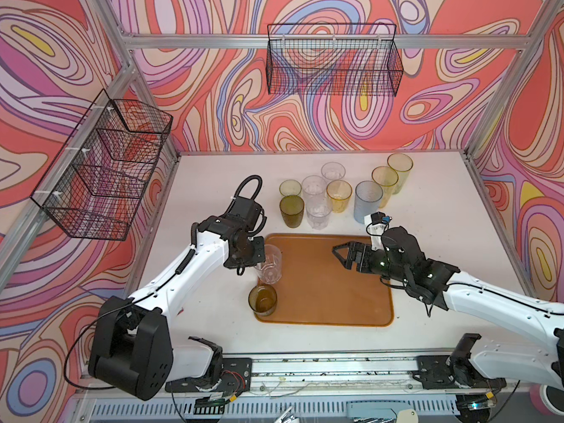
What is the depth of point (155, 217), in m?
1.097
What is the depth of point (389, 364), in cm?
77.3
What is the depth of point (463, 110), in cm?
113.6
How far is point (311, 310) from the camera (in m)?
0.853
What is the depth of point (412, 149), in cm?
127.1
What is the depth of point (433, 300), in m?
0.596
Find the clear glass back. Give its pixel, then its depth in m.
(331, 170), 1.125 m
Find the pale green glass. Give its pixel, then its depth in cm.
(287, 187), 103.8 cm
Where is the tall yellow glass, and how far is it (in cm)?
(386, 177), 104.3 cm
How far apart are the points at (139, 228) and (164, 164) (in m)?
0.291
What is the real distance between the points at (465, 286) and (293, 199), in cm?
55.4
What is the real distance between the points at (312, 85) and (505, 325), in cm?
84.9
